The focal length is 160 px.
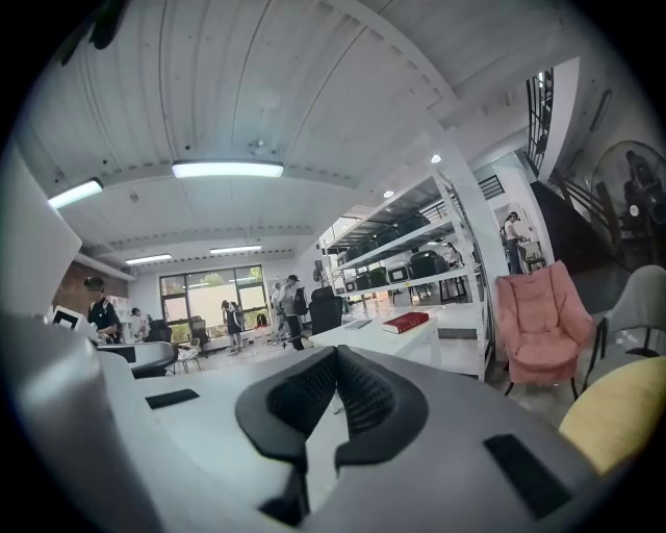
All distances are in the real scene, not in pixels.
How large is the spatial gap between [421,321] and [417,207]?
152.6 centimetres

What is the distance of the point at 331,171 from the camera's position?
93.43 inches

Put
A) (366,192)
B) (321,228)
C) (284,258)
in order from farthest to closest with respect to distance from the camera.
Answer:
(284,258)
(321,228)
(366,192)

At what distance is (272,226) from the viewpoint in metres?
3.772

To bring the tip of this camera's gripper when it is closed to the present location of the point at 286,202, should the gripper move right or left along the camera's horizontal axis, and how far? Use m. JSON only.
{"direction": "left", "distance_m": 0.956}

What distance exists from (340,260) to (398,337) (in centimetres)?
194.6

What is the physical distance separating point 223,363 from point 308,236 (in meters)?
4.082

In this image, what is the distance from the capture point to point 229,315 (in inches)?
156.85

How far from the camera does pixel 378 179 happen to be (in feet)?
7.698

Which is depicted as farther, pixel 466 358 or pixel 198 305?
pixel 198 305

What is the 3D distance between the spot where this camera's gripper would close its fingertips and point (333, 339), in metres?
1.112

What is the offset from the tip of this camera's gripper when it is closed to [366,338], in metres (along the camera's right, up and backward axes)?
(0.219, -0.411, -0.870)

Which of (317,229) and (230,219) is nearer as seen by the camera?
(230,219)

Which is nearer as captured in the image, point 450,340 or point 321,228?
point 450,340

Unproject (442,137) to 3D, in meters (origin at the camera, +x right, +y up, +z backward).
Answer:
(1.231, 1.491, -1.269)

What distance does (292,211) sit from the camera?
131.30 inches

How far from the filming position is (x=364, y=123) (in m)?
1.550

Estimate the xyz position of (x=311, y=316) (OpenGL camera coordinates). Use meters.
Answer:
(-0.310, -0.652, -2.053)

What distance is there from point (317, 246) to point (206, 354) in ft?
18.486

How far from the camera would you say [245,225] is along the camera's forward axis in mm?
3355

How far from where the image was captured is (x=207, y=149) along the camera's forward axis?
1309 millimetres

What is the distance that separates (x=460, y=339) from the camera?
154.3 cm

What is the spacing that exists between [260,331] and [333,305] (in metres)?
4.041

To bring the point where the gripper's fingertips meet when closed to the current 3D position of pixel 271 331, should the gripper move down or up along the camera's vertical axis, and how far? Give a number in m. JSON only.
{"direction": "down", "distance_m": 2.069}

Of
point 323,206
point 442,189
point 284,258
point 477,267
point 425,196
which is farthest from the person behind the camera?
point 284,258

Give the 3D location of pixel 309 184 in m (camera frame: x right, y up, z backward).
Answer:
(-0.444, 1.483, -2.569)

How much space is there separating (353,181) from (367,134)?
986 mm
